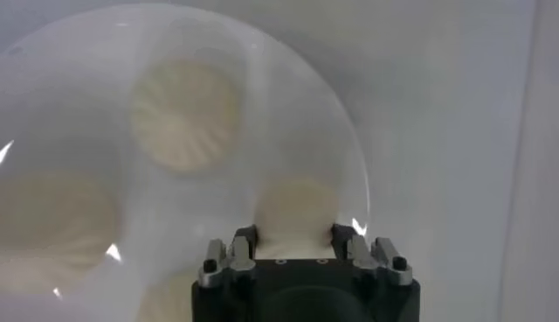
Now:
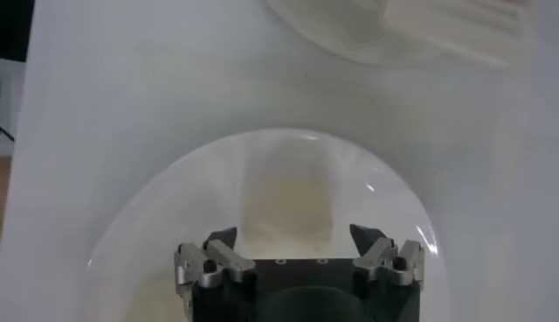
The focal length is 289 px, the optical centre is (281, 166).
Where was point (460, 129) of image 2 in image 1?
[390, 36]
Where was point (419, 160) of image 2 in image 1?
[344, 66]
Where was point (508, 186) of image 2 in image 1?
[440, 102]
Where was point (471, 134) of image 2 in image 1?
[401, 43]
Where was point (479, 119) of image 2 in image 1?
[411, 28]
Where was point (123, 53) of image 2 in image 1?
out of view
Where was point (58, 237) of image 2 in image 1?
out of view
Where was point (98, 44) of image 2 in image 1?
out of view
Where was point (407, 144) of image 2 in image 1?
[330, 48]
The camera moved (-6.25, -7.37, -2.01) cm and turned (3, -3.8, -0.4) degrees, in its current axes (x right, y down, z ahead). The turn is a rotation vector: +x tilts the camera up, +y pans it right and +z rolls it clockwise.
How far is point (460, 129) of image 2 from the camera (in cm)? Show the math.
Same point in image 1: (390, 36)
Lens distortion: small
With the camera's turn undone = (390, 36) rotated by (-3, 3.8, 0.4) degrees = (411, 51)
Shift in y = 51 - 129 = -78 px
Pixels from centre = 51 - 166 = -115 px
Depth = (focal length · move down - pixels from centre · move ahead) / shift = (289 · (-7.37) - (-115) · (-2.01)) / (-78) = (-2129.93 - 231.15) / (-78) = -2361.08 / (-78) = 30.3 cm
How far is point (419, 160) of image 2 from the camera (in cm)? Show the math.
Same point in image 1: (344, 66)
Lens distortion: small
With the camera's turn undone = (344, 66) rotated by (-3, 3.8, 0.4) degrees = (364, 82)
Shift in y = 82 - 160 = -78 px
Pixels from centre = 82 - 166 = -84 px
Depth = (focal length · move down - pixels from centre · move ahead) / shift = (289 · (-7.37) - (-84) · (-2.01)) / (-78) = (-2129.93 - 168.84) / (-78) = -2298.77 / (-78) = 29.5 cm
